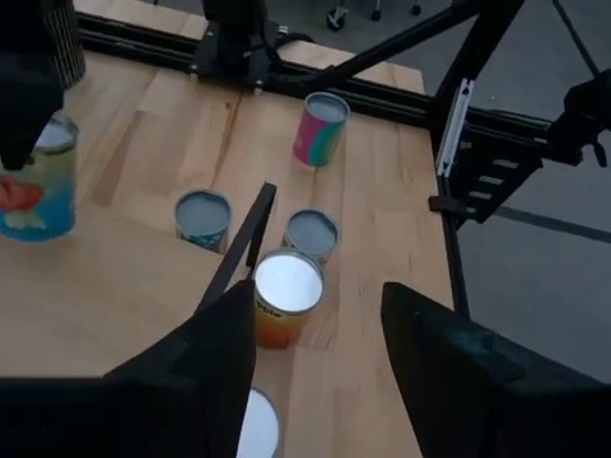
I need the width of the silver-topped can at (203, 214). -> 6.1 cm
